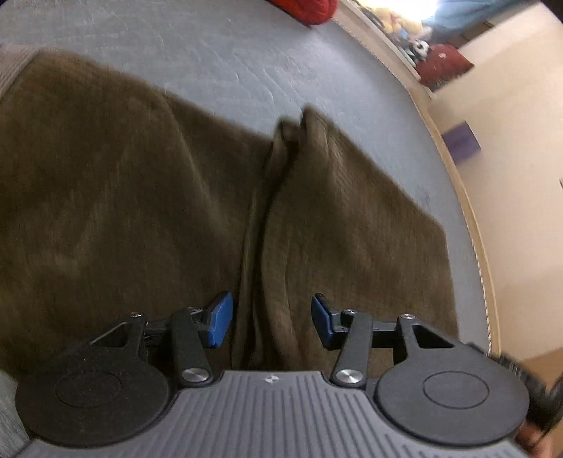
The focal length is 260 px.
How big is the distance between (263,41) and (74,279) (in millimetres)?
435

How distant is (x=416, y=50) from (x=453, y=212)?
4.001ft

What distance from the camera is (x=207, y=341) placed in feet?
0.299

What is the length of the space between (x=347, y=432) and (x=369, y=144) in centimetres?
44.6

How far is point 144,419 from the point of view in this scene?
0.041 metres

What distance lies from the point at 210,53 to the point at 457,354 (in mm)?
340

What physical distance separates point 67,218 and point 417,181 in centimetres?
60.2

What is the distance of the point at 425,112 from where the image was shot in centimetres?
115.2

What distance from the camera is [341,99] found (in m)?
0.427

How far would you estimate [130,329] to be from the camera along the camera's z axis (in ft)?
0.261

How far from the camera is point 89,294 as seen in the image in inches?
3.89

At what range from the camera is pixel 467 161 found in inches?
46.12

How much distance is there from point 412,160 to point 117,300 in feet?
2.127

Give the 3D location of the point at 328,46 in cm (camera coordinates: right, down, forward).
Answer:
(14.6, -54.2, 58.4)

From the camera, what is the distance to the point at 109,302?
0.104m

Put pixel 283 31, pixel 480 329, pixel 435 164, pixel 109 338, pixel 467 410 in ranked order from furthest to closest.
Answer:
pixel 435 164 > pixel 480 329 > pixel 283 31 > pixel 109 338 > pixel 467 410

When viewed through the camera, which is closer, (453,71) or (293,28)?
(293,28)

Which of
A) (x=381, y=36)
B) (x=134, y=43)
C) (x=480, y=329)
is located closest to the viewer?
(x=134, y=43)

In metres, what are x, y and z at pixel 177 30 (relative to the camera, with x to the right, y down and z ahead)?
(-0.120, -0.252, 0.226)

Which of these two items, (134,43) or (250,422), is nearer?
(250,422)

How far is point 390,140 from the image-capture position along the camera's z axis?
0.510m

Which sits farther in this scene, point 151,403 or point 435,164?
point 435,164

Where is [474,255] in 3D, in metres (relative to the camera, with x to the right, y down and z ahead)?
(0.694, 0.061, 0.721)
